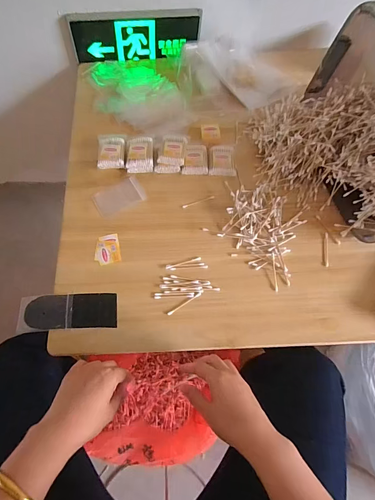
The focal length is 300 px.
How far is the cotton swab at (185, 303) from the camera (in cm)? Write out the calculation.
Edges: (166, 314), (202, 291)
Actual span ≈ 7.7 cm
Span in the image = √((202 - 166)² + (314 - 291)²) = 43 px
Distance from the camera = focal length × actual span / span in the image = 300 × 7.7 / 43 = 53.7 cm
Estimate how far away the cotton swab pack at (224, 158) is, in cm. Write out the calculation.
Edges: (222, 144), (222, 176)
Actual span ≈ 6.9 cm
Span in the image = 176 - 144 = 32 px
Distance from the camera = focal length × actual span / span in the image = 300 × 6.9 / 32 = 64.7 cm
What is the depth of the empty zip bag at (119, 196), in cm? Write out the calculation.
Edges: (97, 208), (141, 186)
Actual span ≈ 10.8 cm
Span in the image = √((141 - 97)² + (208 - 186)²) = 49 px
Distance from the camera = focal length × actual span / span in the image = 300 × 10.8 / 49 = 66.1 cm
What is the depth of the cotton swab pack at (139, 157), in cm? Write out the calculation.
Edges: (139, 136), (139, 173)
Actual span ≈ 8.2 cm
Span in the image = 173 - 136 = 37 px
Distance from the camera = focal length × actual span / span in the image = 300 × 8.2 / 37 = 66.5 cm
